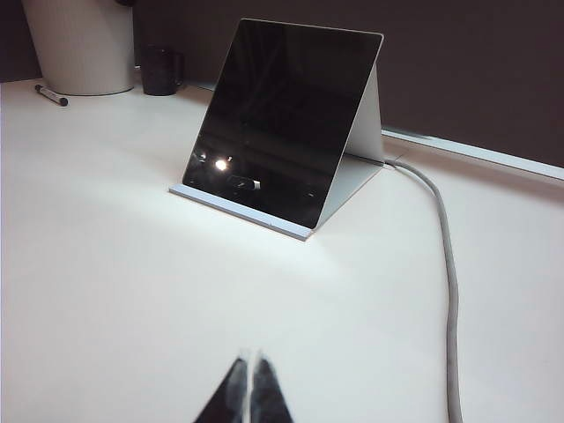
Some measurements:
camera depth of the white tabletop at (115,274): 35.9 cm.
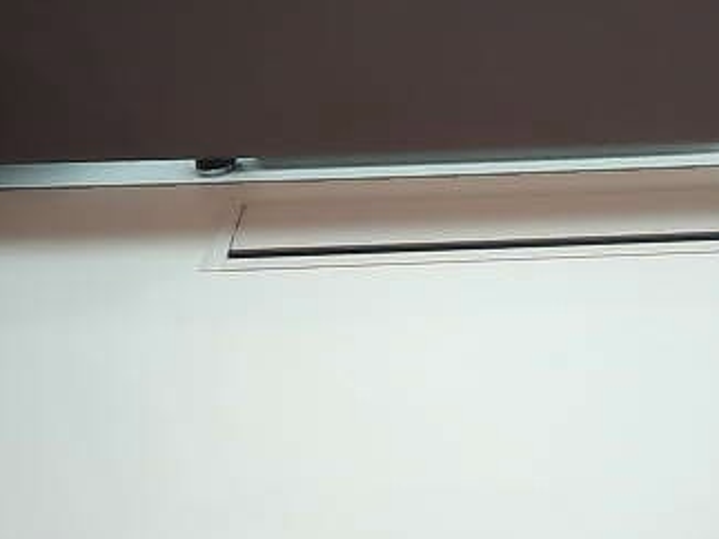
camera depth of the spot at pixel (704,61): 67.1 cm.
